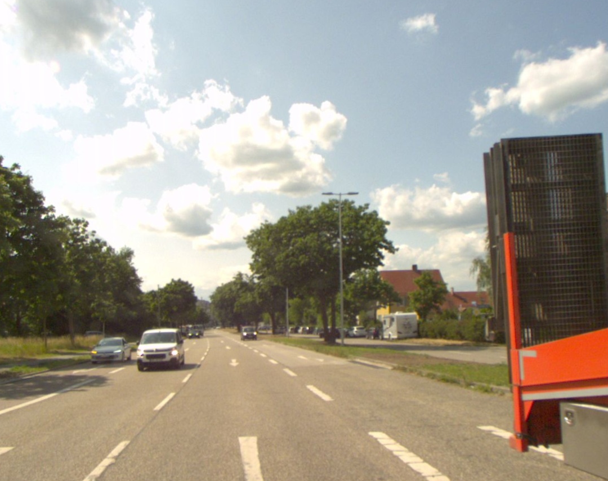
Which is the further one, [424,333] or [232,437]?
[424,333]

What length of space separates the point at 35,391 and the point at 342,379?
31.8ft

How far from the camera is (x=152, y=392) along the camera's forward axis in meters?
13.8

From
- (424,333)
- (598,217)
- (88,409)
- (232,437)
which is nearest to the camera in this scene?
(598,217)

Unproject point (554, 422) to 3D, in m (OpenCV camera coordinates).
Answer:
(1.96, 1.46, 4.18)

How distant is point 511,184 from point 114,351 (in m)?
25.9

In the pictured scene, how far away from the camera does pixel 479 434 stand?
7.58 metres

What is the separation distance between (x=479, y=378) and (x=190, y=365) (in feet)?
46.0

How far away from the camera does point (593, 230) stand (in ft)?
16.2

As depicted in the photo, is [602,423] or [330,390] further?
[330,390]

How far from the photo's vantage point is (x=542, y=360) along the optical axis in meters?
4.62

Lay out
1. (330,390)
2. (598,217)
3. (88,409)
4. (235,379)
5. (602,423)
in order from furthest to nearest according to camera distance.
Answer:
(235,379), (330,390), (88,409), (598,217), (602,423)

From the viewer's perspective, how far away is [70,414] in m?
10.1

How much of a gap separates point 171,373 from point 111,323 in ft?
199

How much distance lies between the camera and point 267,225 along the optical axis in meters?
42.8

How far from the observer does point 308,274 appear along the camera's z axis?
37997mm

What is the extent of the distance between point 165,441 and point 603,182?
6.24 meters

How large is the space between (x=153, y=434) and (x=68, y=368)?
19730mm

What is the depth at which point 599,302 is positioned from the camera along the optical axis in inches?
191

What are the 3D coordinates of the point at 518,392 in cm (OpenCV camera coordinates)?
(179, 131, 446)

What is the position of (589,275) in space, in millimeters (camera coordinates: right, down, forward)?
(2443, 344, 4855)

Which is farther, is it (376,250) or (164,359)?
(376,250)

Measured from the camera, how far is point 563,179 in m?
5.02
